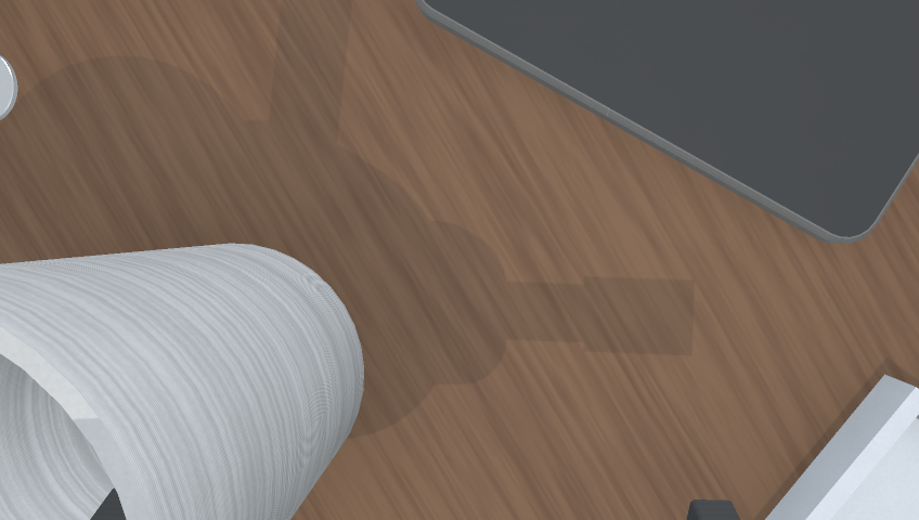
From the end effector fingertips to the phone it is 0.138 metres.
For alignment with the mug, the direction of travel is left.
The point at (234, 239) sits 0.108 metres from the gripper's fingertips.
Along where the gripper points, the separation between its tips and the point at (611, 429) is 0.059 metres.
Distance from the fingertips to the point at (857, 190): 0.146 metres.
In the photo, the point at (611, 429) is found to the right of the gripper.
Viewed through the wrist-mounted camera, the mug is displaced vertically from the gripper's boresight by 0.040 metres up.
